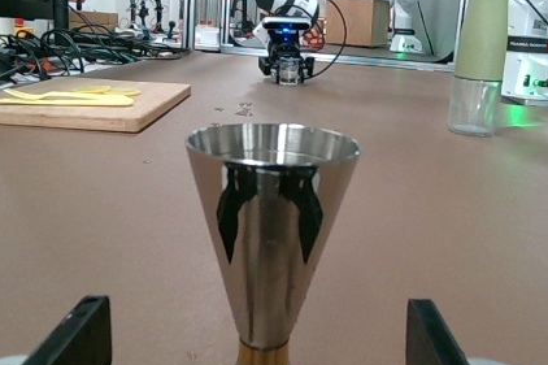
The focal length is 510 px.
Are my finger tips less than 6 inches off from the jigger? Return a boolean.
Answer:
true
